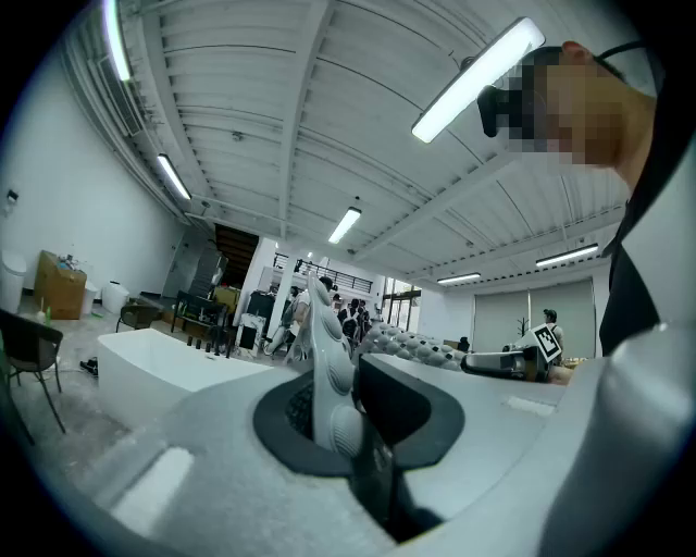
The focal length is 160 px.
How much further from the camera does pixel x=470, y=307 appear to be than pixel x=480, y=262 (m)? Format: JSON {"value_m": 1.8}
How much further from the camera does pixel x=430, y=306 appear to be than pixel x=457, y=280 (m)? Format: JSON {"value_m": 2.5}
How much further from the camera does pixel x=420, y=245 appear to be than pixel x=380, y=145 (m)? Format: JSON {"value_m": 1.8}
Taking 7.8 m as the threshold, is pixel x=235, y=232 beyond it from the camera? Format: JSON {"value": false}
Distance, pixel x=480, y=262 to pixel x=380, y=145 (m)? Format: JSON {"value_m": 3.1}
